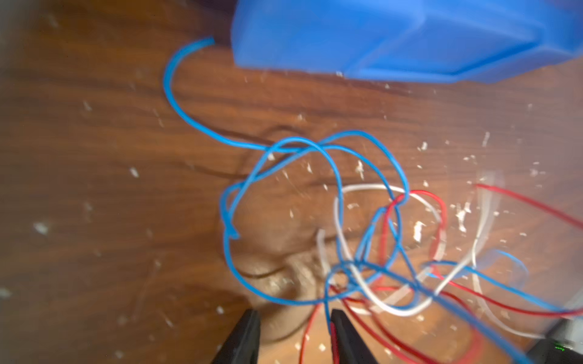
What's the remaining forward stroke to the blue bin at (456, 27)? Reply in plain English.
In the pointing direction, the distance still to close between the jaws and the blue bin is 0.5 in.
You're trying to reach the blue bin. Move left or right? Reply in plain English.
Relative to the end effector, the blue bin falls on the right.
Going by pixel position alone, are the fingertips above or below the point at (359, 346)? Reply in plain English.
The fingertips appear above the point at (359, 346) in the picture.
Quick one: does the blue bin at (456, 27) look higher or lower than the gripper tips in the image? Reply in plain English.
In the image, the blue bin at (456, 27) appears higher than the gripper tips.
